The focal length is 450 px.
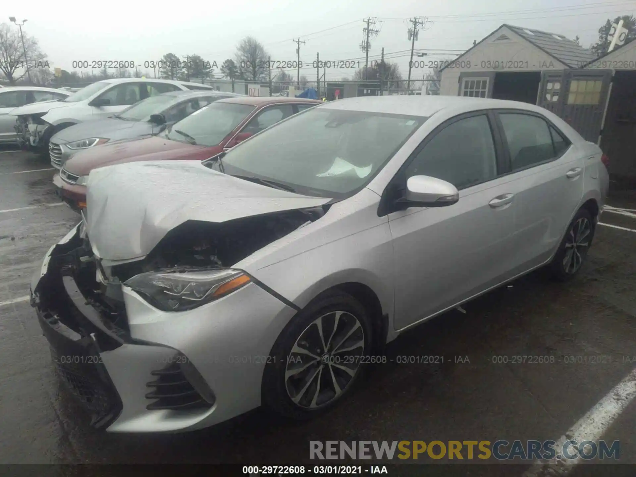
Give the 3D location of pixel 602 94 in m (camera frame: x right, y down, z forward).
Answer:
(6.19, -3.13, 9.89)

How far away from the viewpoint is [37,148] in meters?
9.08

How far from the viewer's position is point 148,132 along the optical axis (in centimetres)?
662

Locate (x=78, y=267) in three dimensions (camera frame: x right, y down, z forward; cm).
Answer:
(-133, 16, 253)

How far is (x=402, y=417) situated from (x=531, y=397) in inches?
32.2

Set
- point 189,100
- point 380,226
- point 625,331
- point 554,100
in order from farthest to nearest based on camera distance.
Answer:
1. point 554,100
2. point 189,100
3. point 625,331
4. point 380,226

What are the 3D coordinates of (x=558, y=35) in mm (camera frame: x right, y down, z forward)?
(8803, -7412, 16609)

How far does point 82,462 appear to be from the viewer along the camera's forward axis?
7.02 feet

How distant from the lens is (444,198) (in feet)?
7.81

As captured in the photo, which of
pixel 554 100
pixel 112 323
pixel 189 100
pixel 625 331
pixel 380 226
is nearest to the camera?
pixel 112 323

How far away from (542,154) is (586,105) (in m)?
8.22

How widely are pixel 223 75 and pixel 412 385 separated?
142 ft

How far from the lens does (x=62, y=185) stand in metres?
4.58

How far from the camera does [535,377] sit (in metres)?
2.88

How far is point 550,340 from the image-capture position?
330 cm

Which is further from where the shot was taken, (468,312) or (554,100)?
(554,100)

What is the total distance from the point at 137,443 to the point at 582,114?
11270mm

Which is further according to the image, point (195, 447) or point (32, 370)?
point (32, 370)

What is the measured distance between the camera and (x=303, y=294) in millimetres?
2098

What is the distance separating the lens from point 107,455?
218cm

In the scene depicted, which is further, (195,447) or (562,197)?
(562,197)

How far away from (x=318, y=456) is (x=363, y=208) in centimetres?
126

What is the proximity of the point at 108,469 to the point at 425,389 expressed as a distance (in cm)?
173
